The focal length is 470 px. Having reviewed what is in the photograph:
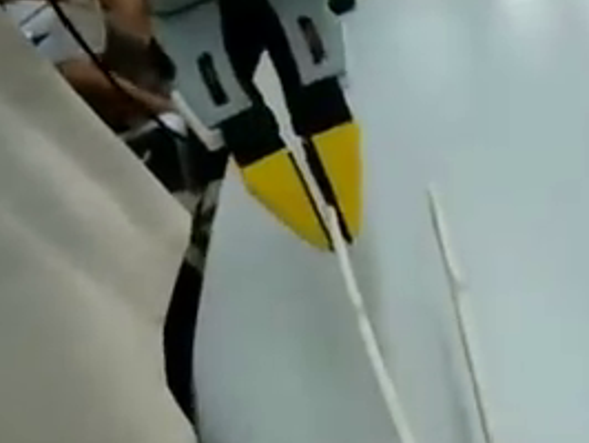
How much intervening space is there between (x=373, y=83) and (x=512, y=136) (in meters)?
0.18

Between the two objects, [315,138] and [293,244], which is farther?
[293,244]

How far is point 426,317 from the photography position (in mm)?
261

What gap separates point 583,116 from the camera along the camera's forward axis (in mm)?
318

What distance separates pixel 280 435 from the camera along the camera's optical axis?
0.828ft

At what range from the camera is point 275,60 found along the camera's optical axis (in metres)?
0.21

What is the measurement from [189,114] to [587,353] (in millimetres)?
226

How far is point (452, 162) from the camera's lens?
340 millimetres

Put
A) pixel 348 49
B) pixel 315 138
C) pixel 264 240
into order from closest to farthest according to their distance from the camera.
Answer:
pixel 315 138 → pixel 264 240 → pixel 348 49

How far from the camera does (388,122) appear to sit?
16.16 inches

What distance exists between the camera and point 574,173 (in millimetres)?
283

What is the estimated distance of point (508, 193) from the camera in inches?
11.67

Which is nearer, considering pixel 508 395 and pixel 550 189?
pixel 508 395

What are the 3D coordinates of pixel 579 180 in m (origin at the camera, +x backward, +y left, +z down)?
(-0.278, -0.192, -0.031)

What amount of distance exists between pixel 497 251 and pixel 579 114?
0.518ft

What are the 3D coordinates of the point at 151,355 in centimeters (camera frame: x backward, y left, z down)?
(-28.7, 9.7, 8.2)

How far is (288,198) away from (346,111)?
0.142 ft

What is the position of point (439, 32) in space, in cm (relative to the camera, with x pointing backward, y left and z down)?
(-50.5, -15.8, -22.7)

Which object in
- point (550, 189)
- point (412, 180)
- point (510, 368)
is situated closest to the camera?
point (510, 368)

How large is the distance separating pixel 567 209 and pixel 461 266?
83mm

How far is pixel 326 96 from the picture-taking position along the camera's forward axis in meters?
0.19

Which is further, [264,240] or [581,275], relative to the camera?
[264,240]

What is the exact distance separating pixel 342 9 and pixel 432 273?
1.696 feet
